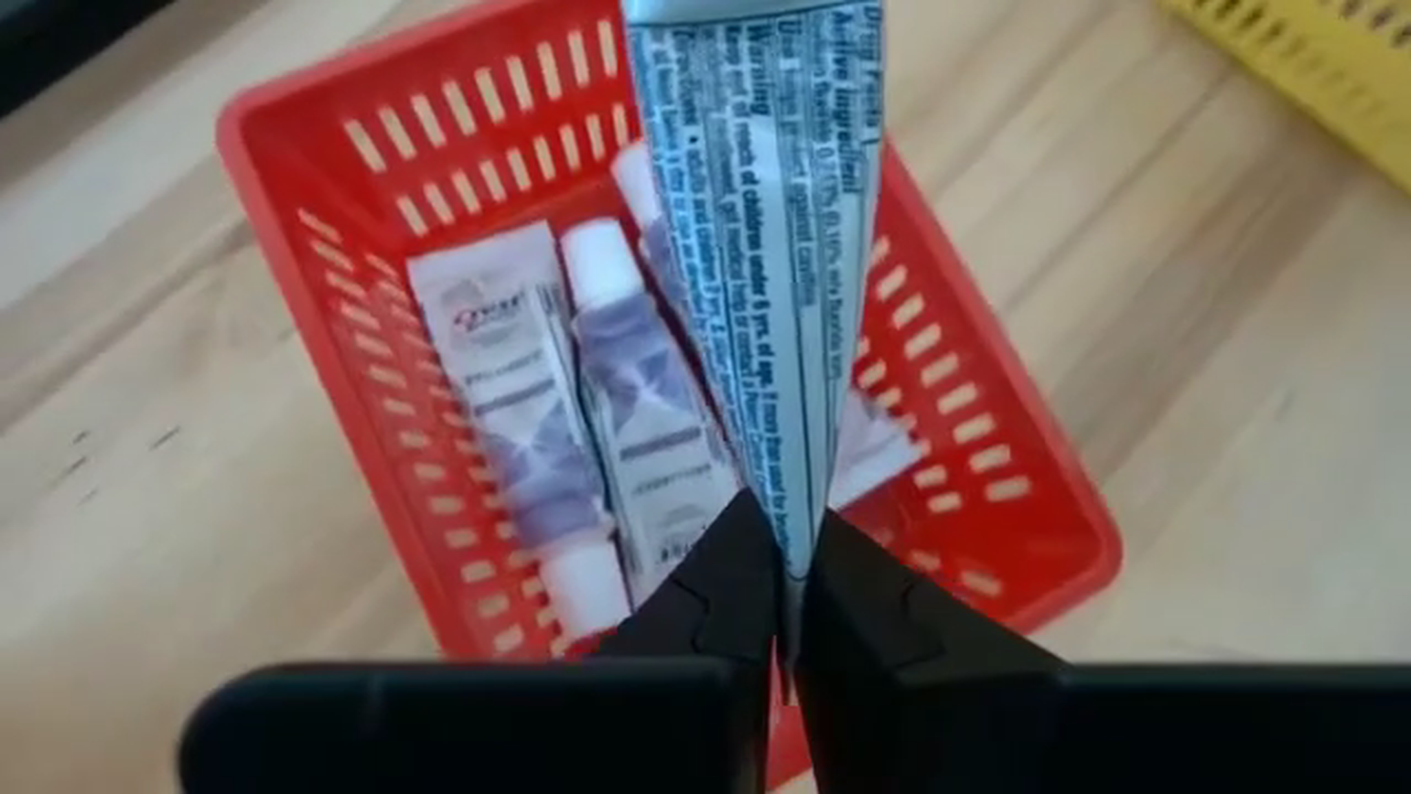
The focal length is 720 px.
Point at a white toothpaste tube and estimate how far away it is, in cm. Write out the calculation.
Location: (488, 285)
Edges: (477, 243), (588, 633)
Size in pixels = √((588 - 477)² + (633 - 243)²) = 405 px
True size ≈ 9.7 cm
Distance = focal length × true size / size in pixels = 720 × 9.7 / 405 = 17.2 cm
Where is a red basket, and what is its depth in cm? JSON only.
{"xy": [444, 135], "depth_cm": 15.4}
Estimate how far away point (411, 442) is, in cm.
13.3
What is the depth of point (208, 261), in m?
0.179
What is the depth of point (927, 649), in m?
0.061
